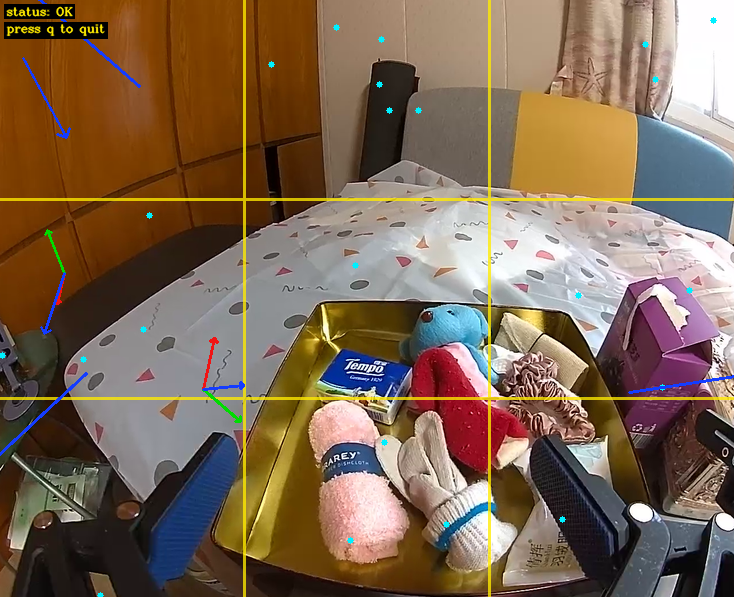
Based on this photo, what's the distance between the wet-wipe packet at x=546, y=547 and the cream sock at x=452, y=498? My estimate is 7.1 cm.
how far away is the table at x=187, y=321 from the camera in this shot About 45.9 cm from the camera.
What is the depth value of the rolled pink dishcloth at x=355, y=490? 19.5 cm or so.
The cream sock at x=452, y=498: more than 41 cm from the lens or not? No
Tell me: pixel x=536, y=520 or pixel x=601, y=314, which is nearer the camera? Closer: pixel x=536, y=520
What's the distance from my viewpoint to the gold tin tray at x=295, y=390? I'd say 30.7 cm.
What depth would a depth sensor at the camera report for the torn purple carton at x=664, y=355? Roughly 17.6 cm from the viewpoint.
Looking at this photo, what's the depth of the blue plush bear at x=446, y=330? 28.9 cm.
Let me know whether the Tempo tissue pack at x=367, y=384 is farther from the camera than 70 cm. No
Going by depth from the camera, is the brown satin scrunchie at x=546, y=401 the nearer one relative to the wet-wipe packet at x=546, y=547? No
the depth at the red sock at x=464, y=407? Approximately 21.8 cm.
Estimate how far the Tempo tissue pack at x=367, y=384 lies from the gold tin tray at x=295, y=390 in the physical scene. About 6.9 cm, straight-line.
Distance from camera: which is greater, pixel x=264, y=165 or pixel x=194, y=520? Pixel x=264, y=165 is more distant.
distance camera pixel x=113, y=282 About 62.7 cm.
